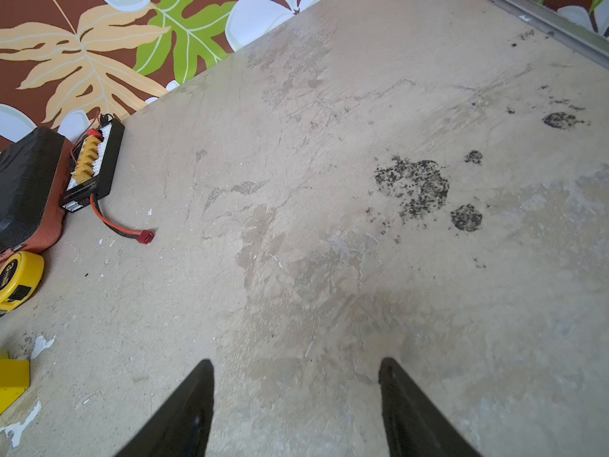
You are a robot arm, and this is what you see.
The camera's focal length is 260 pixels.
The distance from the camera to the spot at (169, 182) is 301 millimetres.
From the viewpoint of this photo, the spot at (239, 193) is 257 millimetres away.
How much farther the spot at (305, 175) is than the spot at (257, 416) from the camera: 75 millimetres.
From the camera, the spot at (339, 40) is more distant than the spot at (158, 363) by 113 millimetres.
